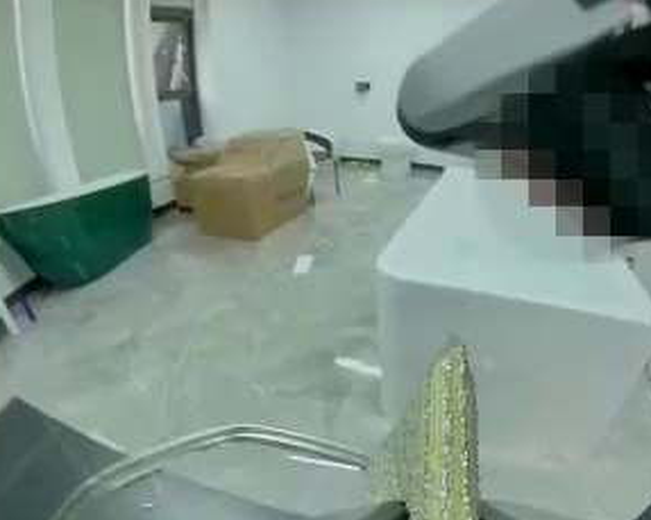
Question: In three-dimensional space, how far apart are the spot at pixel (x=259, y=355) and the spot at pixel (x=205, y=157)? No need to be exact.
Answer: 7ft

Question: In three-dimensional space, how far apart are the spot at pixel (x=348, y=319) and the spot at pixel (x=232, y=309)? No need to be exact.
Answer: 2ft

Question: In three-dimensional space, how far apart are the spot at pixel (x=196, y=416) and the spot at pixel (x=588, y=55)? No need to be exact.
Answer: 5ft

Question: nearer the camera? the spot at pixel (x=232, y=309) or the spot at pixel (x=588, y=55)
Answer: the spot at pixel (x=588, y=55)

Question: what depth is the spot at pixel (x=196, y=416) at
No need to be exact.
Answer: 4ft

